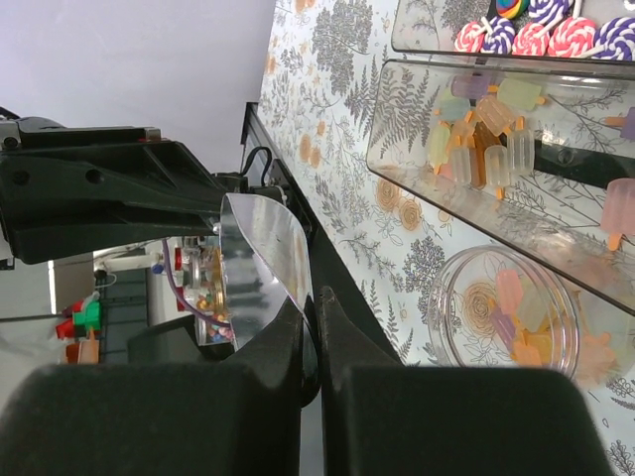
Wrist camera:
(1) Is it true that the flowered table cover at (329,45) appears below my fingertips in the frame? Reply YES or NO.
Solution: NO.
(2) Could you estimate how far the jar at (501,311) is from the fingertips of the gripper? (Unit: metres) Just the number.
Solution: 0.169
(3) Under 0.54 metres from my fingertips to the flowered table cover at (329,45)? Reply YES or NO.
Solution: YES.
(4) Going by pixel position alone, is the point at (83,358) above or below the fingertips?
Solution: Below.
